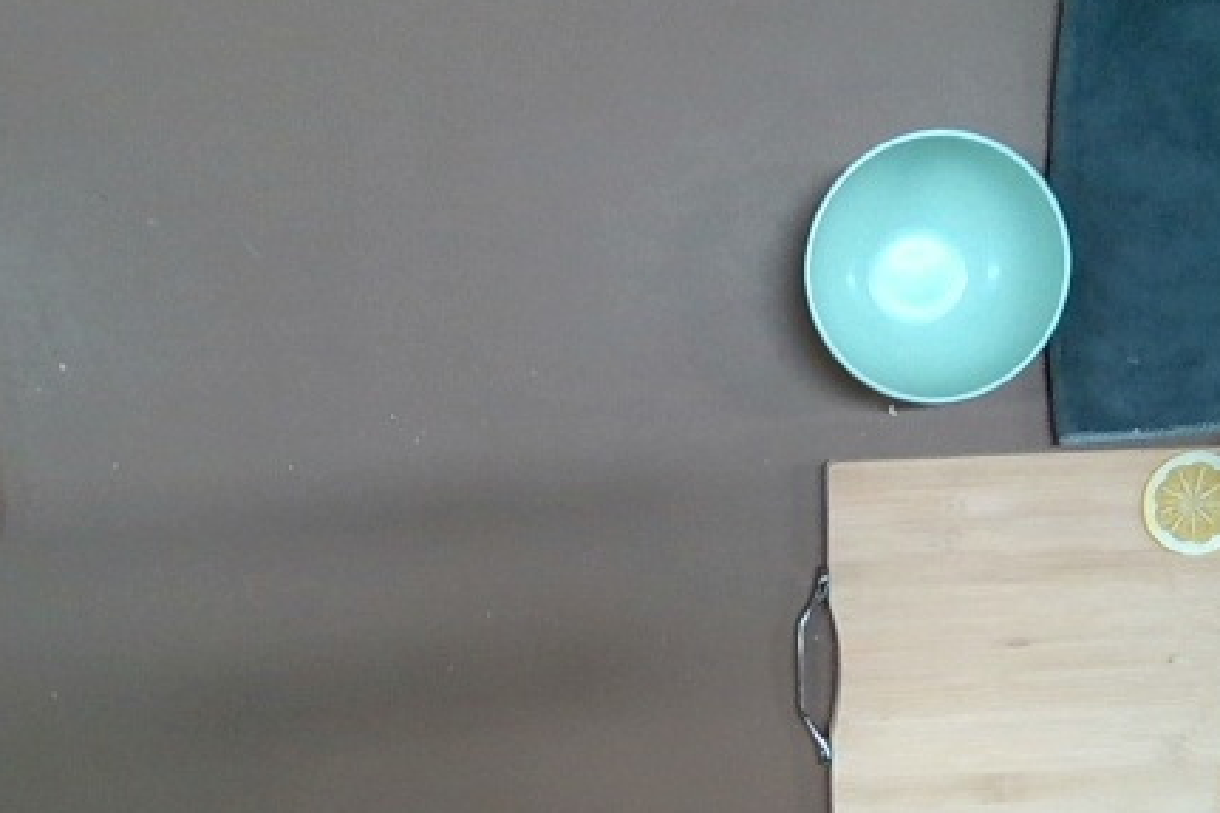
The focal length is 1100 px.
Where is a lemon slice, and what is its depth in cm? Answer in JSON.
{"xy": [1195, 497], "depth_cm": 60.5}
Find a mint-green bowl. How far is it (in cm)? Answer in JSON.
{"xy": [938, 256], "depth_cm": 58.2}
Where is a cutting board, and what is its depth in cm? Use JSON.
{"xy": [1045, 667], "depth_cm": 62.4}
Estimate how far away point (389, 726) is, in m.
0.638
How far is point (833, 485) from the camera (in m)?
0.608
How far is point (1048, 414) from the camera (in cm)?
61.0
